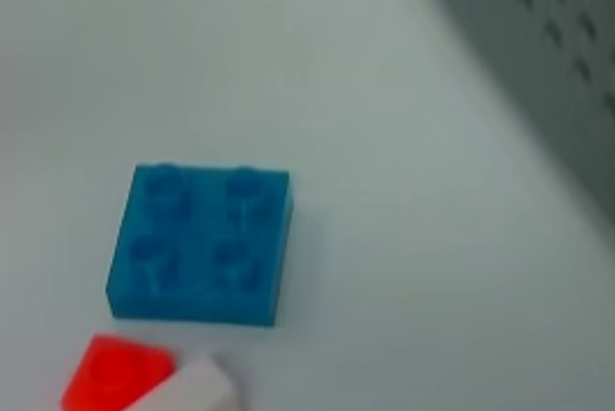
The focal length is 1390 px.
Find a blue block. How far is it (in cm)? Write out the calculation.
Pixel: (200, 244)
Endpoints: (118, 239), (283, 248)
Size in the image = √((283 − 118)² + (248 − 239)²) = 165 px
Real size ≈ 3.1 cm
Distance = focal length × real size ÷ size in the image = 1390 × 3.1 ÷ 165 = 26.1 cm
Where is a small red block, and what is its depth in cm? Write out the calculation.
Pixel: (118, 370)
Endpoints: (62, 407), (145, 346)
Size in the image = √((145 − 62)² + (407 − 346)²) = 103 px
Real size ≈ 1.8 cm
Distance = focal length × real size ÷ size in the image = 1390 × 1.8 ÷ 103 = 24.3 cm
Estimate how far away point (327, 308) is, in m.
0.260
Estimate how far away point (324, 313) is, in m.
0.260
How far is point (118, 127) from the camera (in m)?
0.296
